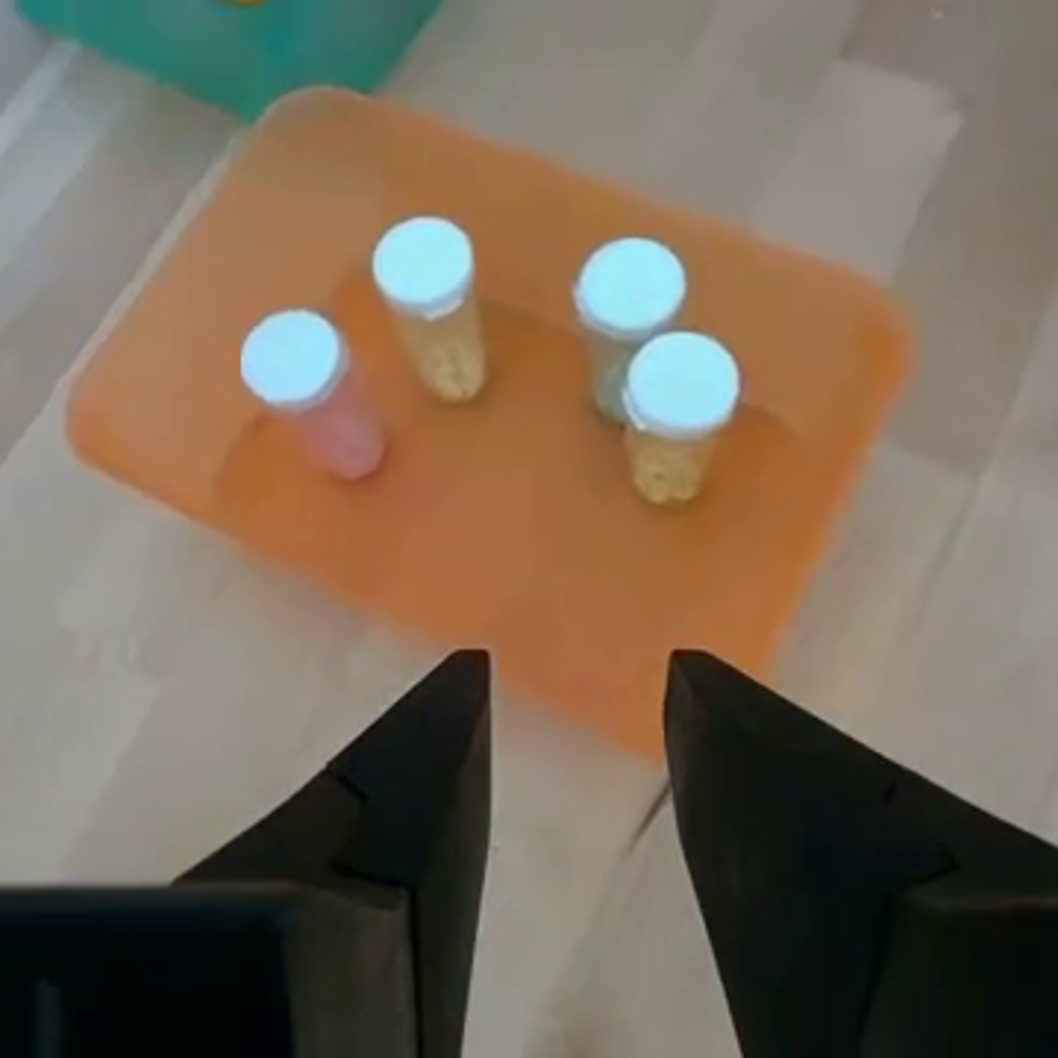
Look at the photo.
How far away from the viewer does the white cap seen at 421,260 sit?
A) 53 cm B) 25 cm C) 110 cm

B

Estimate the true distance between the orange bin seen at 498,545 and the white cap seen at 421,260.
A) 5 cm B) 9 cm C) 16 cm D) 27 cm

B

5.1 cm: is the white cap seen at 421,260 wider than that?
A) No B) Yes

A

